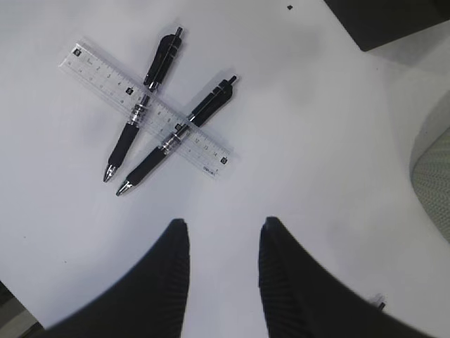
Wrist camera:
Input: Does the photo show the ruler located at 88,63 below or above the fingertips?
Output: above
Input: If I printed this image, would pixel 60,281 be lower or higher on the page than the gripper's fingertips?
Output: lower
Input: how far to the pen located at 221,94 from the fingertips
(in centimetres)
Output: 20.0
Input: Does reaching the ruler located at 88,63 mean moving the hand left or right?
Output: left
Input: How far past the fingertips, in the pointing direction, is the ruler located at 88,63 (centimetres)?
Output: 20.2
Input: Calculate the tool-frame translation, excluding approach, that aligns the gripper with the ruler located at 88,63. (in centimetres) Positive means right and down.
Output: [-11.0, -2.3]
